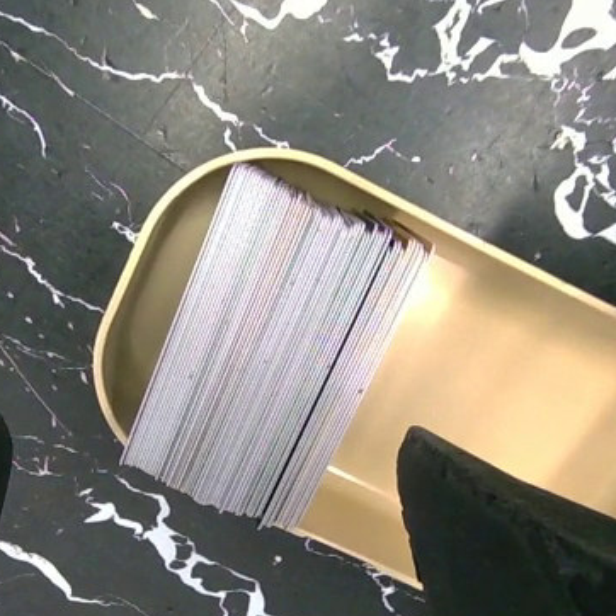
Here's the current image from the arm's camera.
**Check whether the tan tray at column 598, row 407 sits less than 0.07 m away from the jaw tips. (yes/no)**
no

